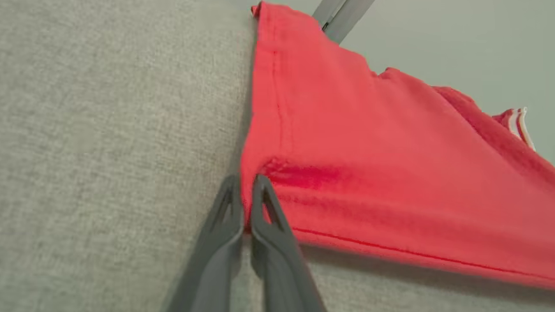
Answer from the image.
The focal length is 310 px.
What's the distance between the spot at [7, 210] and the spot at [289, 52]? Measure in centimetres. 18 centimetres
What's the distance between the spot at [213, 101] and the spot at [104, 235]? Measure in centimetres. 8 centimetres
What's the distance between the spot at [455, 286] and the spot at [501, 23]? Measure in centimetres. 62 centimetres
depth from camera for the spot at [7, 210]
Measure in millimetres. 75 millimetres
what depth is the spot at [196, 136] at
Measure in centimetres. 13 centimetres
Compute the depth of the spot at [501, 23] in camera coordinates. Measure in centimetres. 60 centimetres
